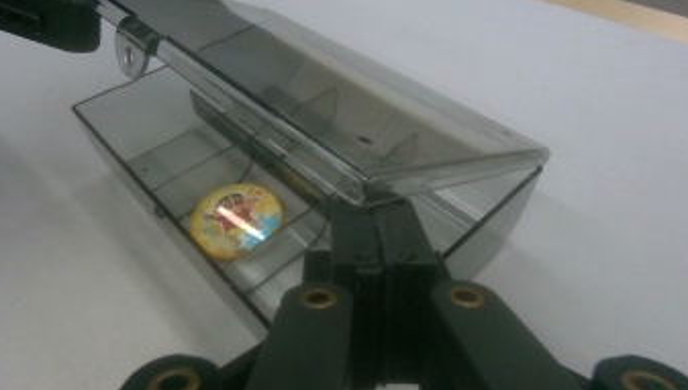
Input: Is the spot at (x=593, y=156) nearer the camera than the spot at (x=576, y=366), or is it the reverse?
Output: The spot at (x=576, y=366)
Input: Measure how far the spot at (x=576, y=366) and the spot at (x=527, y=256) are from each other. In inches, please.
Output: Approximately 2.0 in
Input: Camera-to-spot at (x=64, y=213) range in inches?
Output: Approximately 8.8 in
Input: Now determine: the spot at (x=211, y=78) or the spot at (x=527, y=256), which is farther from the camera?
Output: The spot at (x=527, y=256)
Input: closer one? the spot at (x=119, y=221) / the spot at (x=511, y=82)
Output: The spot at (x=119, y=221)
